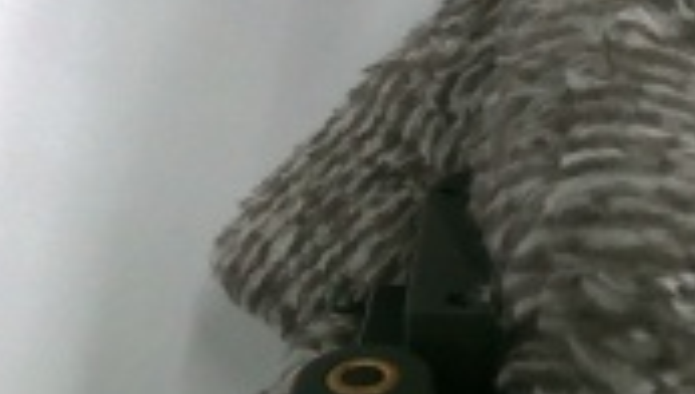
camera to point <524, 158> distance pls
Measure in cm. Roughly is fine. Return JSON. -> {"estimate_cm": 8}
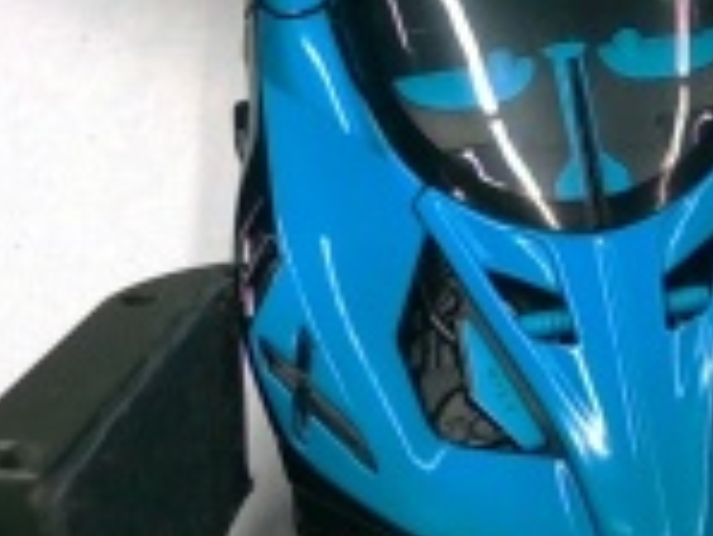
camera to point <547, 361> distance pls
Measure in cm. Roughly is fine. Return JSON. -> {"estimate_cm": 8}
